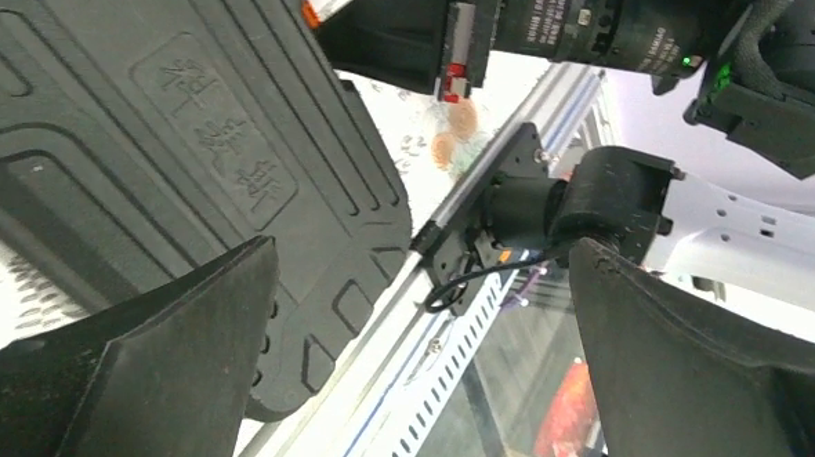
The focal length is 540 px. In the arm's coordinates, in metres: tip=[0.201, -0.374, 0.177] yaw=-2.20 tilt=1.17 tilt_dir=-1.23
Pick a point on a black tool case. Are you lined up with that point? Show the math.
Black tool case: pixel (174, 120)
Going straight down, the gripper lands at: (217, 224)
Gap right in the image ≈ -0.018 m
Gap up in the image ≈ 0.039 m
Image right, in the arm's axes = (cos(yaw), sin(yaw)) = (cos(-2.20), sin(-2.20)) = (-0.589, -0.808)
Image up, in the arm's axes = (-sin(yaw), cos(yaw)) = (0.808, -0.589)
Move = gap right × image right + gap up × image up = -0.018 × (-0.589, -0.808) + 0.039 × (0.808, -0.589) = (0.042, -0.008) m
Target = tip + move = (0.201, -0.374) + (0.042, -0.008) = (0.243, -0.382) m
Distance to move = √(0.042² + (-0.008)²) = 0.043 m
Lined up (within 0.02 m)? 0.043 ≥ 0.02, so no
